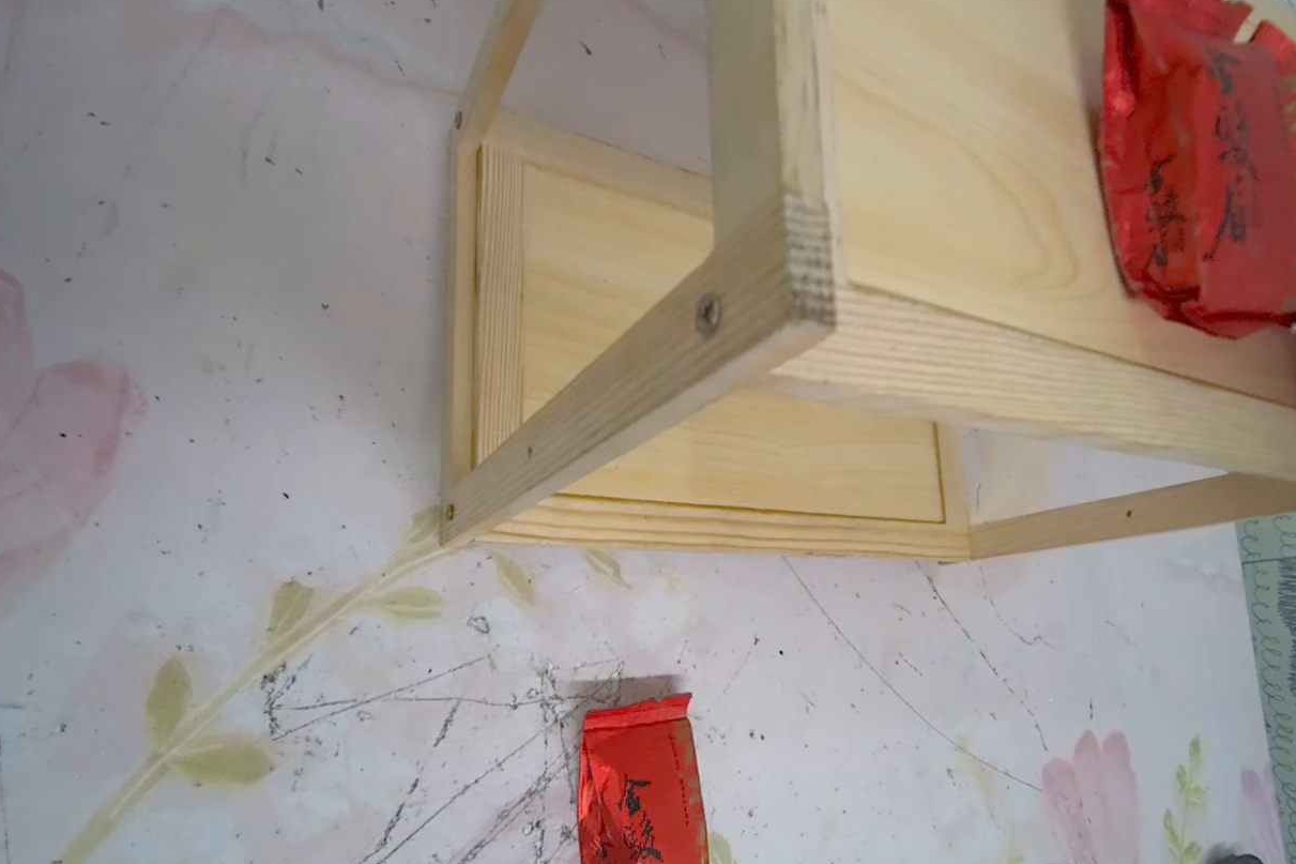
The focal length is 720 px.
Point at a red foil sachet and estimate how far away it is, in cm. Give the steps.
Pixel: (642, 793)
Opposite edges: (580, 850), (706, 836)
Apparent span = sqrt((706 - 580)^2 + (850 - 836)^2) = 127 px
Physical span ≈ 5.4 cm
Distance from the camera = focal length * physical span / apparent span = 720 * 5.4 / 127 = 30.6 cm
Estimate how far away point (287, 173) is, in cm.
29.2
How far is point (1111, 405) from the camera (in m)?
0.172
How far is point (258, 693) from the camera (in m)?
0.258
